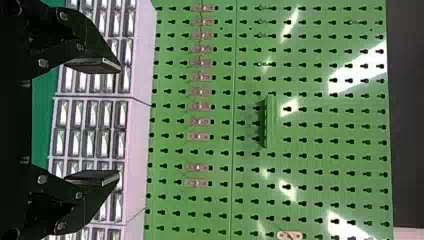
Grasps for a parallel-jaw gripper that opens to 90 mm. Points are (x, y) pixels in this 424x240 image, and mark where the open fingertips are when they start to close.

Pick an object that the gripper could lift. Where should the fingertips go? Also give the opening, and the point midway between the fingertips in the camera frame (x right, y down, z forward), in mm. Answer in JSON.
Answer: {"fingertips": [[260, 123], [278, 124]], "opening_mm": 52, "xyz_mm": [170, 6, 655]}

